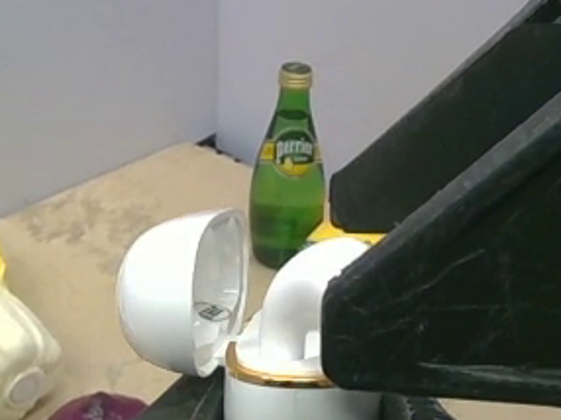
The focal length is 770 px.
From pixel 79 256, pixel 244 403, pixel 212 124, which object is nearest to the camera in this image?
pixel 244 403

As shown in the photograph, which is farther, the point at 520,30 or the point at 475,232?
the point at 520,30

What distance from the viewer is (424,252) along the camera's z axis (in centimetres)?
8.6

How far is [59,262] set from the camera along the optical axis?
70.7 cm

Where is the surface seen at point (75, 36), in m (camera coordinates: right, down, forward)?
(-0.195, -0.166, 0.760)

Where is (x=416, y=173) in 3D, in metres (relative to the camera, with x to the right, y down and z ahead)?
(0.031, -0.008, 0.174)

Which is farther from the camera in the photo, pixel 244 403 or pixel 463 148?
pixel 463 148

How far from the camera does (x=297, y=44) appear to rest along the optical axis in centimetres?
84.8

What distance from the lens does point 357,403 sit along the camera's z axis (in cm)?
10.4

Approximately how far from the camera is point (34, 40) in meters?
0.727

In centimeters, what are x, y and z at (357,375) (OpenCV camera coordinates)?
(0.9, 2.0, 9.0)

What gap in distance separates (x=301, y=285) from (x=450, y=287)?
0.023 meters

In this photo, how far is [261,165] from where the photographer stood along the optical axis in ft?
2.210

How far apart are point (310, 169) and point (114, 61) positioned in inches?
10.67

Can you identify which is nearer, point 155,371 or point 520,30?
point 520,30

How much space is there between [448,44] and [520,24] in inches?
22.92

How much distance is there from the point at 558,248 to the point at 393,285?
0.75 inches

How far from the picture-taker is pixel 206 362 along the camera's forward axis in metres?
0.113

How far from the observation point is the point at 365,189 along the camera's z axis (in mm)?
176

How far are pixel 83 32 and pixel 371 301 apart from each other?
0.730 meters

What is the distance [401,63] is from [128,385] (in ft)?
1.350

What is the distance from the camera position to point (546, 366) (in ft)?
0.279

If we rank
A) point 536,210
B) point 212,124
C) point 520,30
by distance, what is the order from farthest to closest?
1. point 212,124
2. point 520,30
3. point 536,210
